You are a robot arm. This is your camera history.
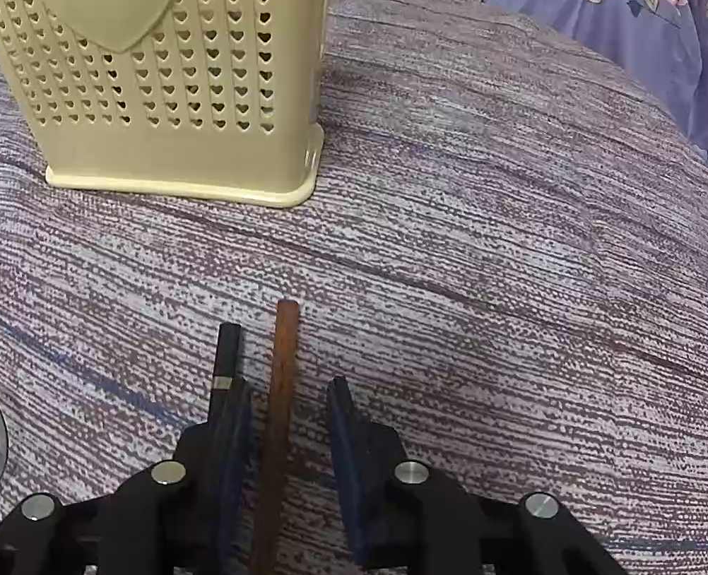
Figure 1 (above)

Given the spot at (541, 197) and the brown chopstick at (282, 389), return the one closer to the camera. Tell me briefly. Looks like the brown chopstick at (282, 389).
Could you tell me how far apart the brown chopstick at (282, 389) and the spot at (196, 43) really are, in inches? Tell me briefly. Roughly 4.4 inches.
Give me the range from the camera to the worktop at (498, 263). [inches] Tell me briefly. I'd estimate 6.7 inches.
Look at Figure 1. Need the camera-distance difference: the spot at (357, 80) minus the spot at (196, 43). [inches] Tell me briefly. About 5.0 inches.
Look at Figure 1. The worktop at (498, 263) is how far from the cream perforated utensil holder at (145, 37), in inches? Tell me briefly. Around 6.1 inches.
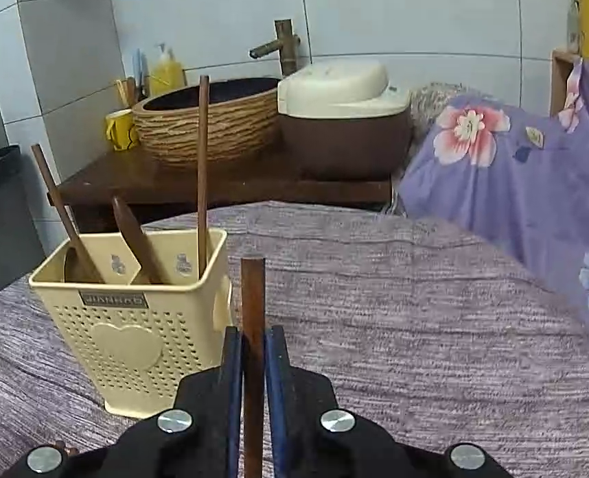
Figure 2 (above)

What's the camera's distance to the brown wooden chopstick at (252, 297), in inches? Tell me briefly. Its depth is about 5.1 inches.
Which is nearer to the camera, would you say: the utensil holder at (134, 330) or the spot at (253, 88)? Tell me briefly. The closer one is the utensil holder at (134, 330).
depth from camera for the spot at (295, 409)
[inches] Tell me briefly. About 3.1 inches.
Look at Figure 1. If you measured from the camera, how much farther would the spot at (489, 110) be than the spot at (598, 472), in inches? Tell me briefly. It's 4.6 inches deeper.
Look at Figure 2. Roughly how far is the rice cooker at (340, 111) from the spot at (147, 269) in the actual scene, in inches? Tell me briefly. Straight line: 18.1 inches.
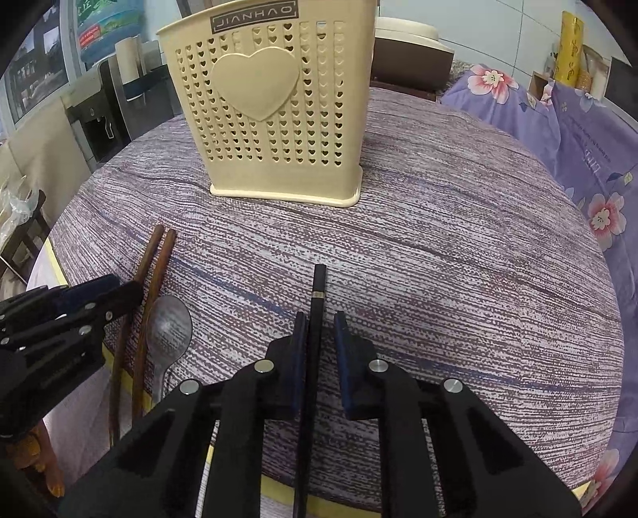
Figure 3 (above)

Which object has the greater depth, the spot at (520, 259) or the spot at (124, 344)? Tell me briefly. the spot at (520, 259)
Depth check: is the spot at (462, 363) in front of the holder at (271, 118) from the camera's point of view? yes
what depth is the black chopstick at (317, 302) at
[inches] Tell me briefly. Looks like 5.3 inches.
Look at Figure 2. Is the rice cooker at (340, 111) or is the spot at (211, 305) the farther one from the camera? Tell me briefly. the rice cooker at (340, 111)
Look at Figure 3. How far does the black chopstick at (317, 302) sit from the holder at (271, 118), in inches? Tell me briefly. Just about 4.6 inches.
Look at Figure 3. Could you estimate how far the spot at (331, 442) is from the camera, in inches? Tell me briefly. It's about 3.6 inches away.
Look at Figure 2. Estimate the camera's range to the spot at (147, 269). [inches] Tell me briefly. It's about 12.2 inches away.
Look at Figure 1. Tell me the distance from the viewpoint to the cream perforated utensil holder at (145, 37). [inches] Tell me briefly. It's 4.4 inches away.
